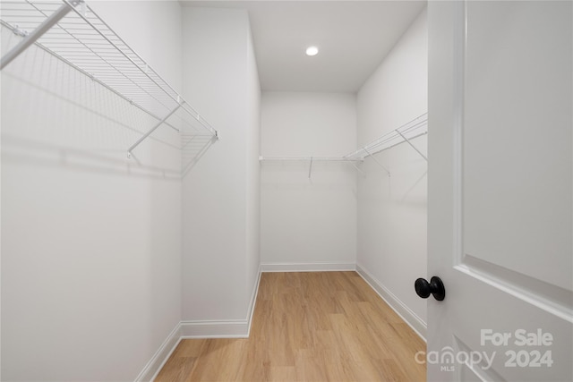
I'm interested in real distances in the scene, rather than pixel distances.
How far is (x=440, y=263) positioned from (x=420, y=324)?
155 centimetres

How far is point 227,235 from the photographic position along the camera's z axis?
1.85 meters

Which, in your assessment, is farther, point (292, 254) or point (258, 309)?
point (292, 254)

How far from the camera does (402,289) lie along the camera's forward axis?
2.15 metres

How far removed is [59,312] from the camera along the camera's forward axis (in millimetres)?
842

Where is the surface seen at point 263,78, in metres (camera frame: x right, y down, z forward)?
(-0.28, -1.39, 3.05)

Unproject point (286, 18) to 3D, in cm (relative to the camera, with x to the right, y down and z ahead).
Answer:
(0, -140, 200)

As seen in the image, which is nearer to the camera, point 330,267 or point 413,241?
point 413,241

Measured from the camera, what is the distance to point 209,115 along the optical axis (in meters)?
1.84

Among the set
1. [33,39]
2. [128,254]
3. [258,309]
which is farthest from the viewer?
[258,309]

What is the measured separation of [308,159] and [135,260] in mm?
2408

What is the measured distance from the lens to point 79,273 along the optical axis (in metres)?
0.92

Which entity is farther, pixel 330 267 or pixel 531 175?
pixel 330 267

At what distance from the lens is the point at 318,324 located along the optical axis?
202 cm

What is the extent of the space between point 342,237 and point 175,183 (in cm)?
241

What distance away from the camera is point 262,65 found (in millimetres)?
2754

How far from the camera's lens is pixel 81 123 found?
921mm

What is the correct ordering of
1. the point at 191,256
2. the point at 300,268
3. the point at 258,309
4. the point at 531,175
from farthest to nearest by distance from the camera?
the point at 300,268 → the point at 258,309 → the point at 191,256 → the point at 531,175

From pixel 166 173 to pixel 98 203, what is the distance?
62 centimetres

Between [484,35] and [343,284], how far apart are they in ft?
9.13

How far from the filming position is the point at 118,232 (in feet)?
3.73

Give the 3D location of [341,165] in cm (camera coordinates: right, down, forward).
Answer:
(77, -35, 344)

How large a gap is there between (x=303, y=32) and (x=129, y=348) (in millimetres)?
2542
